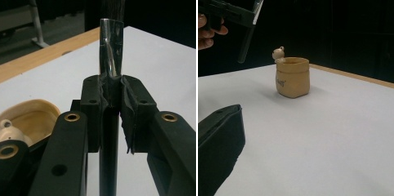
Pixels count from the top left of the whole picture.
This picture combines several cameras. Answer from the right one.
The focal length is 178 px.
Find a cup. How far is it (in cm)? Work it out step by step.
Location: (294, 78)
Edge pixels: (276, 73), (308, 70)
Size in the image = √((308 - 276)² + (73 - 70)²) = 32 px
Actual size ≈ 7.3 cm
Depth = focal length × actual size / size in the image = 178 × 7.3 / 32 = 40.6 cm
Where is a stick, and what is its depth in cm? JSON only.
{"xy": [246, 42], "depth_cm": 30.6}
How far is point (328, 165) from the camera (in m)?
0.209
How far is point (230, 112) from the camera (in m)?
0.078
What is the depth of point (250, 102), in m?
0.377
